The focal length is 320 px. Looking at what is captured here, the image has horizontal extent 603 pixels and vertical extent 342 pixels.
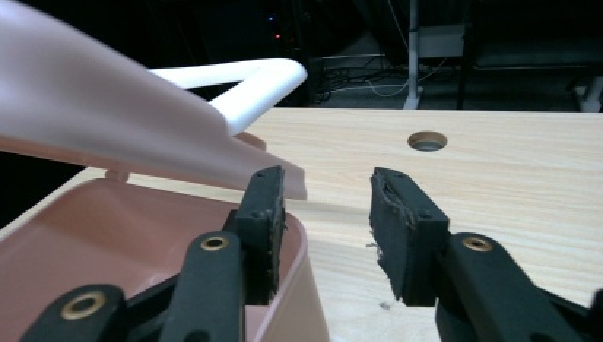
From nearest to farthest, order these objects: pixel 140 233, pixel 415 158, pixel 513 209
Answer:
1. pixel 140 233
2. pixel 513 209
3. pixel 415 158

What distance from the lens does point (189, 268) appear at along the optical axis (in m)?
0.058

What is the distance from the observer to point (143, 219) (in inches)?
10.66

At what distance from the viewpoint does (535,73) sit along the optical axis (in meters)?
1.005

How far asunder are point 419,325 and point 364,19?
2.069 meters

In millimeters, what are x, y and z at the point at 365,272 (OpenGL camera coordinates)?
(59, -92, -288)

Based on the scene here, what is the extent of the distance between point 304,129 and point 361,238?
242 mm

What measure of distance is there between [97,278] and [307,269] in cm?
21.3

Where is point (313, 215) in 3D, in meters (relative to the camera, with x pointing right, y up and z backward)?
(0.013, -0.050, -0.357)

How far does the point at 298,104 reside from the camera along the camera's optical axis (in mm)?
1887

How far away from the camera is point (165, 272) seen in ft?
1.030

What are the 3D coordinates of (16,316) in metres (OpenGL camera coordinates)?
(-0.204, -0.104, -0.226)

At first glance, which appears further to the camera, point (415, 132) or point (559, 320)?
point (415, 132)

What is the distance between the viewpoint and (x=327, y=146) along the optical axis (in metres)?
0.458

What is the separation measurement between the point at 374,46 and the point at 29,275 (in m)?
2.192

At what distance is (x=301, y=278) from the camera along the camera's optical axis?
6.49 inches

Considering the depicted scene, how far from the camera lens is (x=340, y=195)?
0.375 meters

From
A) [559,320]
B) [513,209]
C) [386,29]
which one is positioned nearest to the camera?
[559,320]

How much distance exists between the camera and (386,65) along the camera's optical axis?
2112 mm

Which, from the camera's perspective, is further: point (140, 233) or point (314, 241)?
point (314, 241)

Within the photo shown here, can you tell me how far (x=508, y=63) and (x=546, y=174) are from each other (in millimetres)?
875

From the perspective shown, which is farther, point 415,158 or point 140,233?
point 415,158

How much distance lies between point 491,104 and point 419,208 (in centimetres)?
174.6
